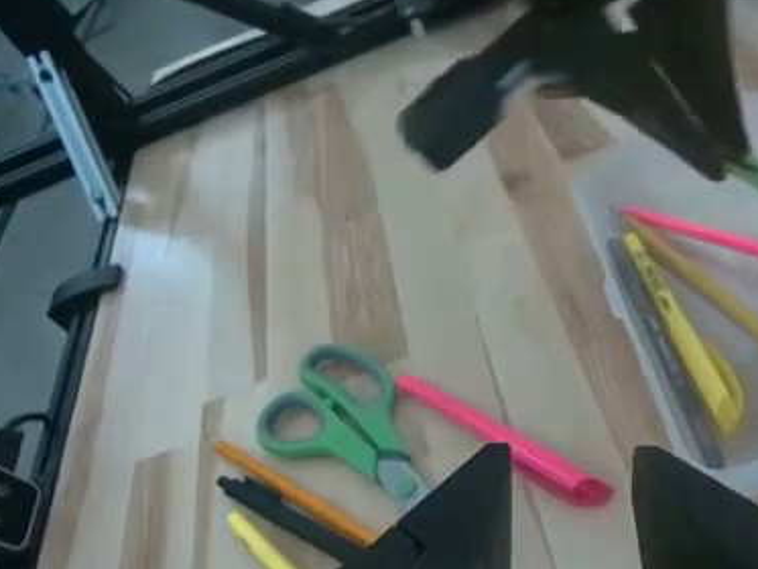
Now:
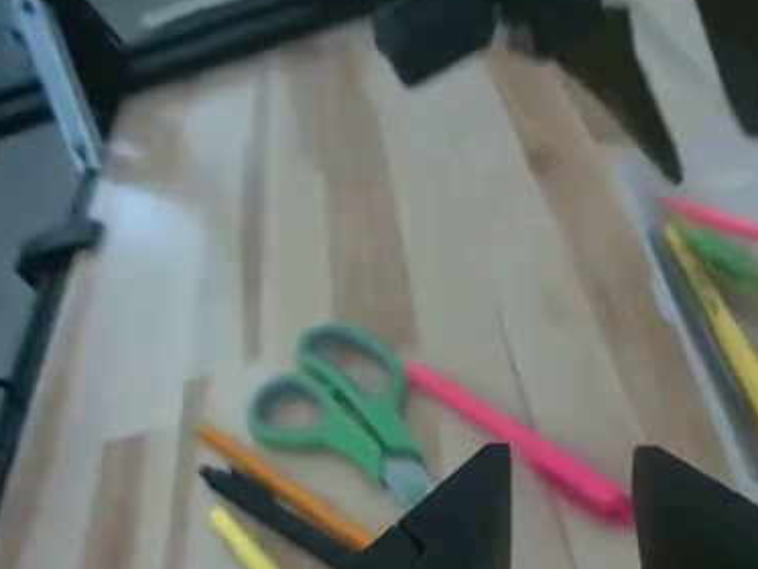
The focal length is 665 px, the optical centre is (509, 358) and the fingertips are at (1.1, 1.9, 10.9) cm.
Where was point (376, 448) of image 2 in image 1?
[371, 451]
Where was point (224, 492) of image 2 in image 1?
[239, 499]
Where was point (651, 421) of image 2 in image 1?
[611, 410]
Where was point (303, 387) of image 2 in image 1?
[306, 401]
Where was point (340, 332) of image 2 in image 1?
[337, 351]
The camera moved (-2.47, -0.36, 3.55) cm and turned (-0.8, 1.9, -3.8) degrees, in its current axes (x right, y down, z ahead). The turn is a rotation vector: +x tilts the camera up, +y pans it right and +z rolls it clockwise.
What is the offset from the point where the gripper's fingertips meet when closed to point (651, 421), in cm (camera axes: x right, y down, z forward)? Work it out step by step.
Same point in image 1: (611, 410)
Lens distortion: small
Without the rotation = (611, 410) rotated by (0.8, -1.9, 3.8) degrees = (585, 406)
Parallax in x = 585 − 651 = -66 px
Pixels from centre = 585 − 509 = 76 px
Depth = (focal length × move right − pixels from centre × move ahead) ÷ parallax = (665 × (-2.47) − 76 × 3.55) ÷ (-66) = (-1642.55 − 269.8) ÷ (-66) = -1912.35 ÷ (-66) = 29.0 cm
Right of the camera = (x − centre x) × depth ÷ focal length = (651 − 509) × 29.0 ÷ 665 = 6.2 cm
Down from the camera = (y − centre y) × depth ÷ focal length = (421 − 358) × 29.0 ÷ 665 = 2.7 cm
From the fingertips = (right, down, depth) − fingertips = (6.2, 2.7, 29.0) − (1.1, 1.9, 10.9) = (5.1, 0.8, 18.1) cm
Between the fingers? no
